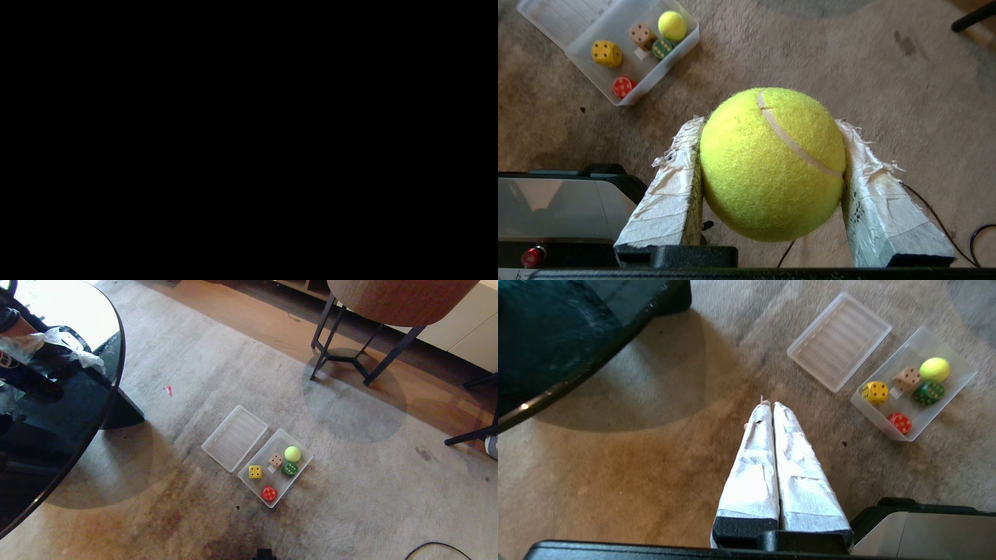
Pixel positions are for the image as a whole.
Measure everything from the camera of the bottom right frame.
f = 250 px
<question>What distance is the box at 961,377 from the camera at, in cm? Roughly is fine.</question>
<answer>65 centimeters</answer>
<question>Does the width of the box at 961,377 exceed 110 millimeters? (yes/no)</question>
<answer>Yes</answer>
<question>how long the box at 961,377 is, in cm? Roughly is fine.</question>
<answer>28 centimeters</answer>
